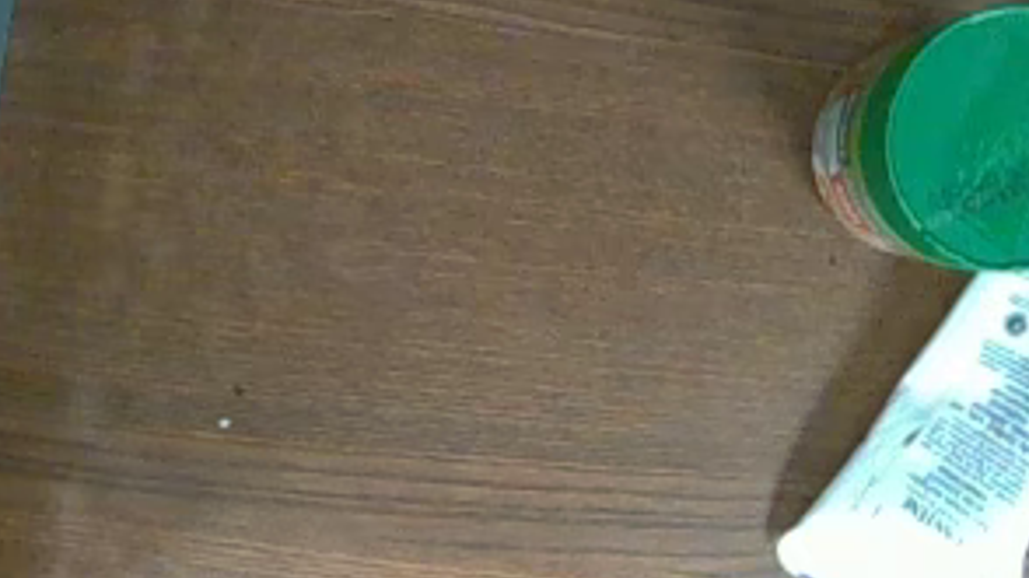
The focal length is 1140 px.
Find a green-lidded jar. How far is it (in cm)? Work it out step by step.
Position in the image: (988, 131)
Opposite edges: (944, 29), (1024, 268)
Size in pixels = sqrt((1024 - 944)^2 + (268 - 29)^2) = 252 px
Real size: about 6.2 cm
Distance from the camera = focal length * real size / size in pixels = 1140 * 6.2 / 252 = 28.0 cm
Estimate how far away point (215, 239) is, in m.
0.367
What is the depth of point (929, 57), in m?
0.274
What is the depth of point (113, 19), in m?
0.361
